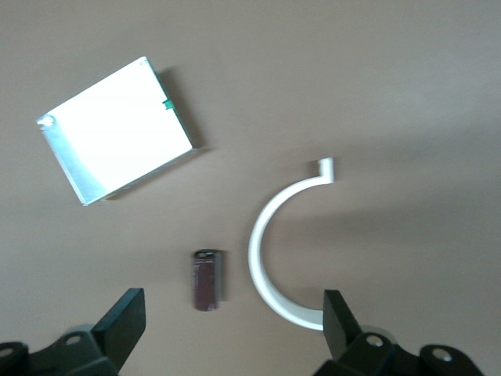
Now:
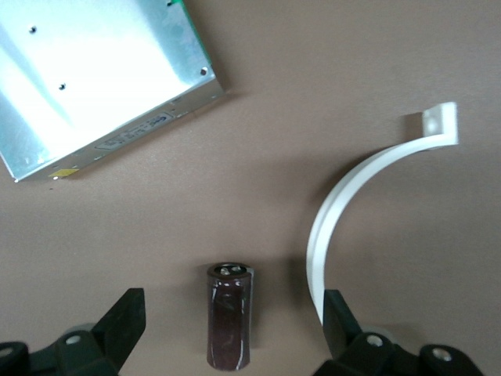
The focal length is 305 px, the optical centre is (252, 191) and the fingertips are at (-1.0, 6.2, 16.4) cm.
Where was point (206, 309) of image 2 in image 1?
[193, 277]
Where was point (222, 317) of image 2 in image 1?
[200, 280]
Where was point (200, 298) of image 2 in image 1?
[188, 268]
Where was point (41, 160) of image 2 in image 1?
[99, 194]
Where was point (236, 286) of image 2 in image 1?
[208, 262]
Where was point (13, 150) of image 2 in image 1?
[84, 189]
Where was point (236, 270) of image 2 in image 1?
[209, 254]
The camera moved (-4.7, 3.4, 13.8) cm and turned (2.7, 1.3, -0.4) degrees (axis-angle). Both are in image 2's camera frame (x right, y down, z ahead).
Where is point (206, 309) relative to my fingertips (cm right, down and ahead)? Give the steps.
In image 1: (193, 277)
Lens distortion: small
With the camera's turn undone = (193, 277) rotated by (-2.7, -1.3, 0.4) degrees = (184, 293)
Disparity in x = 184 - 206 = -22 px
Pixels from centre = 184 - 252 = -68 px
Depth = (focal length * move right - pixels from centre * move ahead) / disparity = (305 * (-4.7) - (-68) * 13.8) / (-22) = (-1433.5 - (-938.4)) / (-22) = -495.1 / (-22) = 22.5 cm
Right of the camera = (x - centre x) * depth / focal length = (206 - 252) * 22.5 / 305 = -3.4 cm
Down from the camera = (y - centre y) * depth / focal length = (309 - 191) * 22.5 / 305 = 8.7 cm
From the fingertips = (right, down, depth) - fingertips = (-3.4, 8.7, 22.5) - (-1.0, 6.2, 16.4) = (-2.4, 2.5, 6.1) cm
Would closing now pinch that exact spot? no
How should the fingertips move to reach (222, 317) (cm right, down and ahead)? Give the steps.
In image 1: (200, 280)
Lens distortion: small
With the camera's turn undone = (200, 280) rotated by (-2.7, -1.3, 0.4) degrees = (191, 296)
Disparity in x = 191 - 222 = -31 px
Pixels from centre = 191 - 252 = -61 px
Depth = (focal length * move right - pixels from centre * move ahead) / disparity = (305 * (-4.7) - (-61) * 13.8) / (-31) = (-1433.5 - (-841.8)) / (-31) = -591.7 / (-31) = 19.1 cm
Right of the camera = (x - centre x) * depth / focal length = (222 - 252) * 19.1 / 305 = -1.9 cm
Down from the camera = (y - centre y) * depth / focal length = (317 - 191) * 19.1 / 305 = 7.9 cm
From the fingertips = (right, down, depth) - fingertips = (-1.9, 7.9, 19.1) - (-1.0, 6.2, 16.4) = (-0.9, 1.7, 2.7) cm
Would closing now pinch that exact spot? no
